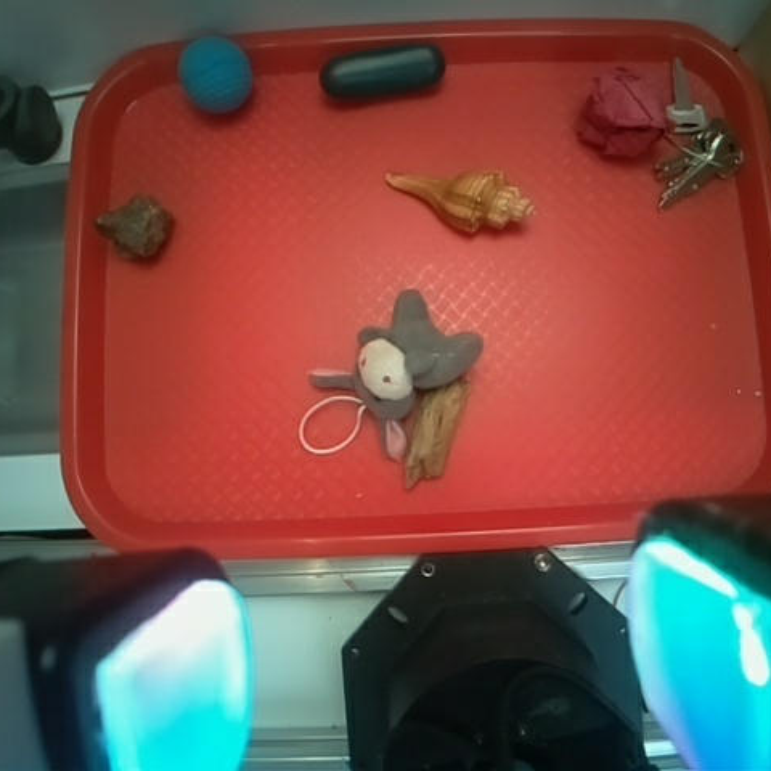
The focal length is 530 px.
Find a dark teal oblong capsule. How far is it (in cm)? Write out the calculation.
Location: (383, 73)
Edge pixels: (320, 83), (445, 63)
Span in pixels = √((445 - 320)² + (83 - 63)²) = 127 px
Real span ≈ 7.8 cm
Distance = focal length · real span / span in pixels = 530 · 7.8 / 127 = 32.6 cm
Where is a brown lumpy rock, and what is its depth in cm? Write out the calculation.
Location: (134, 227)
Edge pixels: (116, 246), (161, 205)
Span in pixels = √((161 - 116)² + (246 - 205)²) = 61 px
Real span ≈ 3.7 cm
Distance = focal length · real span / span in pixels = 530 · 3.7 / 61 = 32.1 cm
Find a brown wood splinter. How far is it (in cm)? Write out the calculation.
Location: (434, 432)
Edge pixels: (415, 485), (447, 385)
Span in pixels = √((447 - 415)² + (485 - 385)²) = 105 px
Real span ≈ 6.0 cm
Distance = focal length · real span / span in pixels = 530 · 6.0 / 105 = 30.3 cm
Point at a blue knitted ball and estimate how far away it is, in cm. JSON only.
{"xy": [216, 73], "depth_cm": 30.2}
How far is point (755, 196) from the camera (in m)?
0.319
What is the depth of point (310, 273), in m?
0.321
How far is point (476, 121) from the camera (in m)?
0.332
